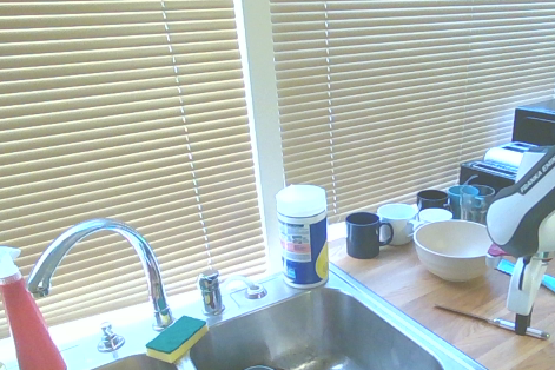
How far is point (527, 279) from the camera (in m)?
0.726
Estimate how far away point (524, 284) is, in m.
0.729
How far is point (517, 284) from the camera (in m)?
0.728
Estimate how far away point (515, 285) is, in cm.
73.7
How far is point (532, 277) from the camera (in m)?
0.724
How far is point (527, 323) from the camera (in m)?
0.822
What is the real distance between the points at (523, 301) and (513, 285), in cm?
2.8
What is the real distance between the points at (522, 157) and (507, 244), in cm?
17.3
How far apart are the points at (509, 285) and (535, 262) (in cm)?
5.9
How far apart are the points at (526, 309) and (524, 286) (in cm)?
3.8
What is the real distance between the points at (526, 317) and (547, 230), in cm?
25.9
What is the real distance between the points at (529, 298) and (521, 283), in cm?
3.1
